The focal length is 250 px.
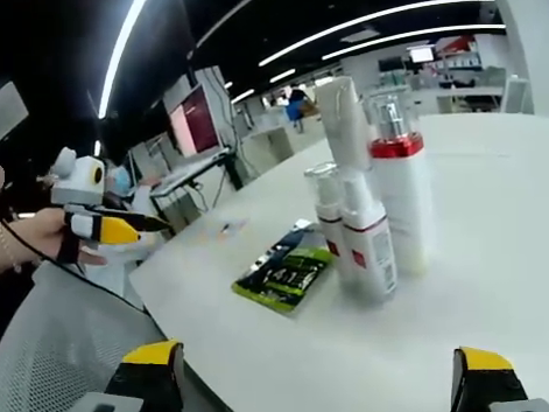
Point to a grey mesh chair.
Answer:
[48, 376]

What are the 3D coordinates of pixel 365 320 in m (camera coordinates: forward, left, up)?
(0.186, -0.077, -0.098)

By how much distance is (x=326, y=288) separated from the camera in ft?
0.796

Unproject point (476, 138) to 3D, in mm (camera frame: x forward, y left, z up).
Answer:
(475, -519, 202)

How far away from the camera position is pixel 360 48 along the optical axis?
467.9 centimetres

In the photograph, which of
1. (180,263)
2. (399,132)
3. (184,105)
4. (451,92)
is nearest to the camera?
(399,132)

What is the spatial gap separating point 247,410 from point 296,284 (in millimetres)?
147

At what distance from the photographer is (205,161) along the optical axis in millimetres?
772

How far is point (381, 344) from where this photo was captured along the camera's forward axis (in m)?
0.156

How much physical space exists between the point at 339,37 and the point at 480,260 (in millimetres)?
6195

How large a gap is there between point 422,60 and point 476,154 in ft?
17.213

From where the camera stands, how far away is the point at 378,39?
4386 mm

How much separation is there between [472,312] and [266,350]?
0.187 metres

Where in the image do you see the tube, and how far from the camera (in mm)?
(342,119), 191 mm

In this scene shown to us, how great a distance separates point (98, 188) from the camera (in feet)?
0.924

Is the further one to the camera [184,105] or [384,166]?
[184,105]

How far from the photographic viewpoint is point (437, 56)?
144.11 inches

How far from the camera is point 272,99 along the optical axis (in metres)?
5.459

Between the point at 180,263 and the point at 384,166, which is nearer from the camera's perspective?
the point at 384,166

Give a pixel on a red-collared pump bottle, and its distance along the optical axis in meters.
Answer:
[400, 189], 0.174 meters
